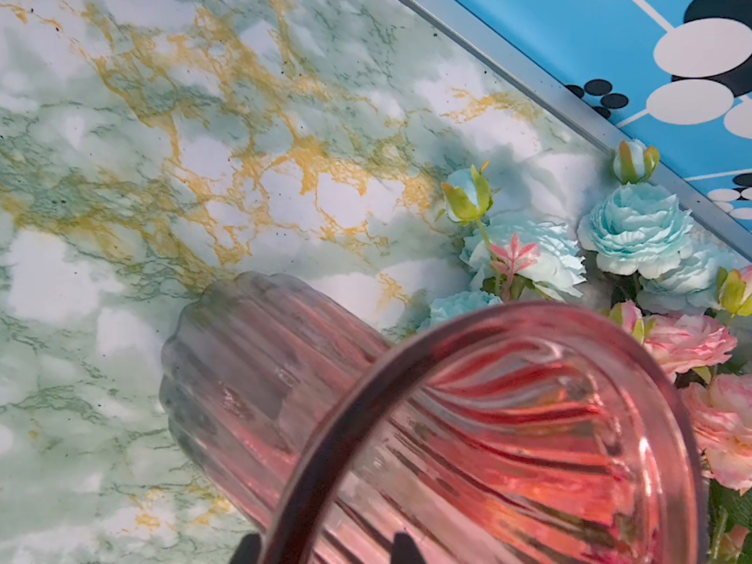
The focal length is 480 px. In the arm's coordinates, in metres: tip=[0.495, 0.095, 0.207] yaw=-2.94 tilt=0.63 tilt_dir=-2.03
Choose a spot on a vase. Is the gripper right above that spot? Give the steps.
Vase: pixel (320, 441)
Spot straight below the gripper: (184, 394)
Offset right in the picture ≈ -0.009 m, after correcting for the viewing angle (in raw pixels, the point is right of the landing spot)
Offset up in the picture ≈ 0.029 m, after correcting for the viewing angle (in raw pixels, the point is below the landing spot)
Picture right, in the arm's axes = (cos(yaw), sin(yaw)) = (cos(-2.94), sin(-2.94)) = (-0.980, -0.200)
Picture up, in the arm's axes = (-sin(yaw), cos(yaw)) = (0.200, -0.980)
Move = offset right × picture right + offset up × picture up = -0.009 × (-0.980, -0.200) + 0.029 × (0.200, -0.980) = (0.015, -0.027) m
Target = tip + move = (0.495, 0.095) + (0.015, -0.027) = (0.510, 0.068) m
Length of the move = √(0.015² + (-0.027)²) = 0.031 m
Lined up (within 0.02 m)? 0.031 ≥ 0.02, so no
